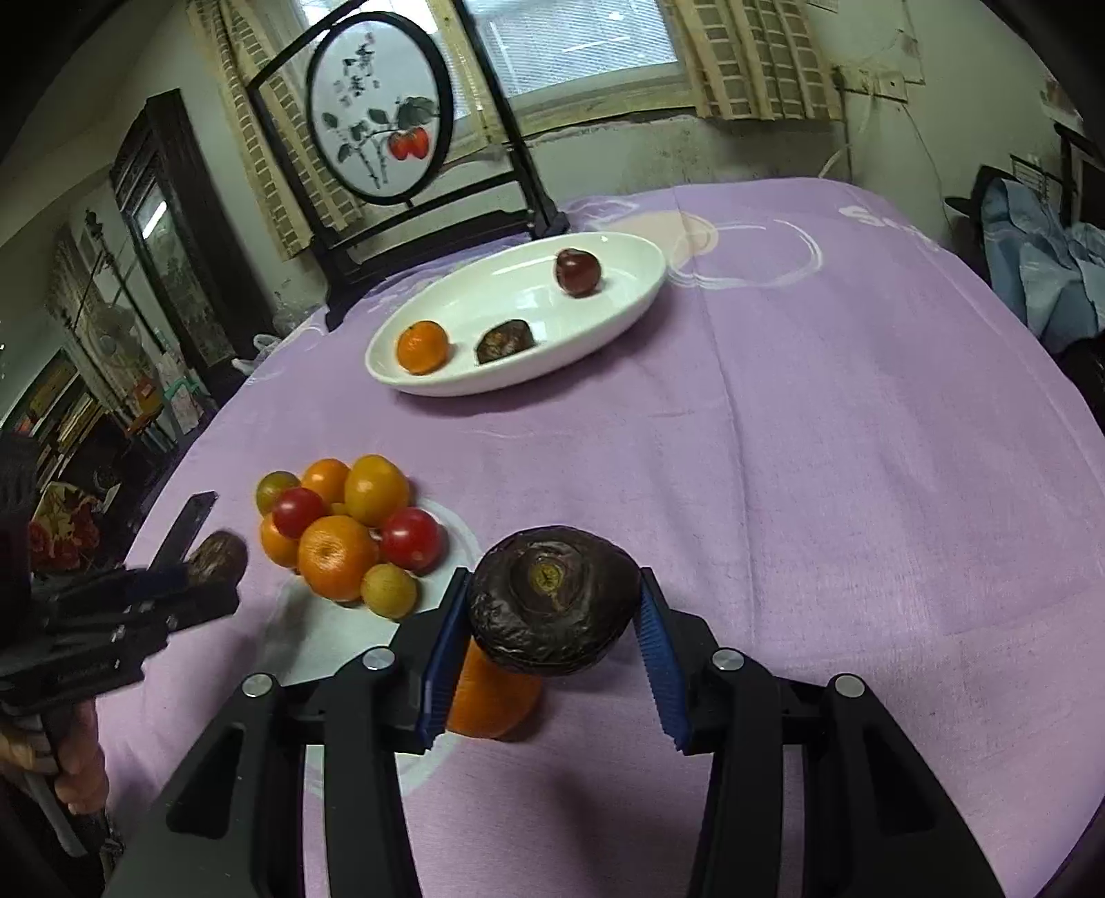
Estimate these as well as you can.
[request] Let's figure out how wide the dark wrinkled fruit is. Tell me briefly.
[reply] About 4.4 cm.
[request] distance the lone orange at column 492, row 702 and the dark wrinkled fruit at column 553, row 608
Tell me briefly.
[reply] It comes to 4.4 cm.
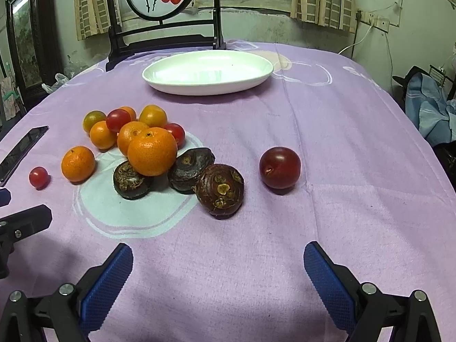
[request] Let's figure out how wide the dark red plum is. Tell me briefly.
[reply] About 3.8 cm.
[request] distance the dark red plum at column 279, row 167 and the empty white oval plate at column 208, row 72
Tell me briefly.
[reply] It comes to 32.5 cm.
